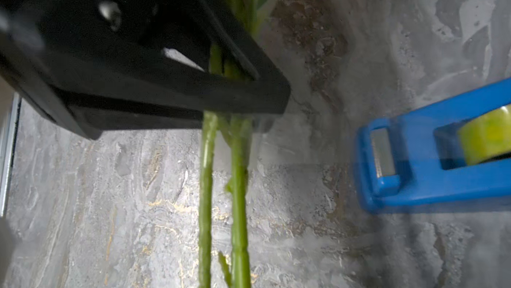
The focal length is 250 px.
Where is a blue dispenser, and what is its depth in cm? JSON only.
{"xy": [486, 141], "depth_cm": 11.3}
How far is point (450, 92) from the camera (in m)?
0.17
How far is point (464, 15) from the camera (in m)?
0.17
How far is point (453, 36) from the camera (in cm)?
17.2
